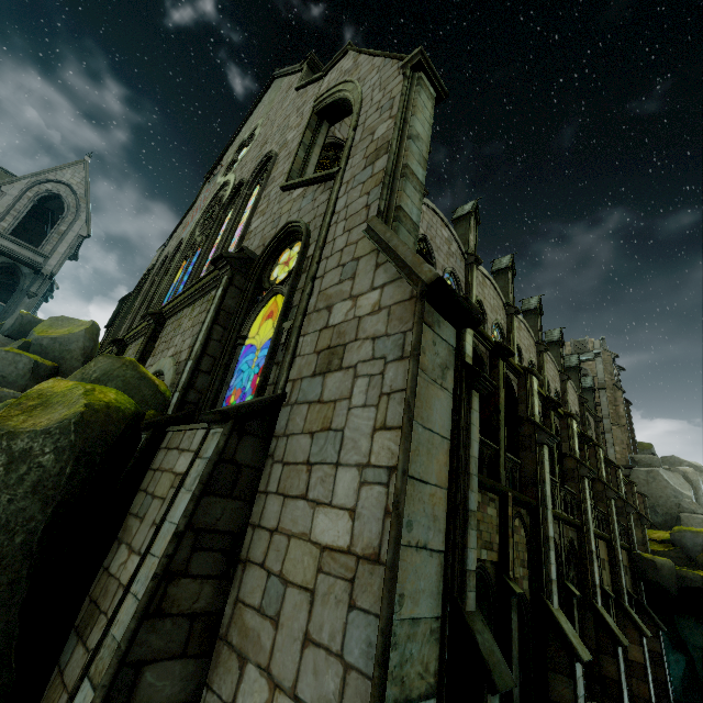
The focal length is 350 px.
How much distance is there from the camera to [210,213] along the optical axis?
1845cm

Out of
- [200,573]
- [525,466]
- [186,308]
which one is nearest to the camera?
[200,573]

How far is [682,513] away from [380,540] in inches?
1734

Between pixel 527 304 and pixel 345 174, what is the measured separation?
27.2 meters

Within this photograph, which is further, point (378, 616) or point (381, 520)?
point (381, 520)

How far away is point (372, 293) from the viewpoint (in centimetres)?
517

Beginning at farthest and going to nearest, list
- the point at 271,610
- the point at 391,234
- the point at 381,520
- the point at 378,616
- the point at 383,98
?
the point at 383,98 → the point at 391,234 → the point at 271,610 → the point at 381,520 → the point at 378,616

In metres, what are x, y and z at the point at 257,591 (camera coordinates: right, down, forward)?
(-1.11, 2.83, 4.14)

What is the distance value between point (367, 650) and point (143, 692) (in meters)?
2.59

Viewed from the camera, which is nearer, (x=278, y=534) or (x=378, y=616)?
(x=378, y=616)

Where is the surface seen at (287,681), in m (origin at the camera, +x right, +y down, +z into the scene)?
(-0.62, 3.16, 3.37)

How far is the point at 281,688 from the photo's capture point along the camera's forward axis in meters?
3.38

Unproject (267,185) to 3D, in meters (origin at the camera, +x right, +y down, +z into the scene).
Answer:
(-3.04, -6.01, 12.70)

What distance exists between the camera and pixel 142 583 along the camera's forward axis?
4.03 metres

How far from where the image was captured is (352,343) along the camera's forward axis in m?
4.99

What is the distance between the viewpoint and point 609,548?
65.8 ft

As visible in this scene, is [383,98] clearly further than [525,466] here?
No

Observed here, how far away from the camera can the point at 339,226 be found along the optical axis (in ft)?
22.6

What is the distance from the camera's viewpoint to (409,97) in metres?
7.31

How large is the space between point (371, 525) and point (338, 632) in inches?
37.0

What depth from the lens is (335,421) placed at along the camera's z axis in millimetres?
4520

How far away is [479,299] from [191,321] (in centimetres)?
1679

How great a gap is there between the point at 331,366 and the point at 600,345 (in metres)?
52.1
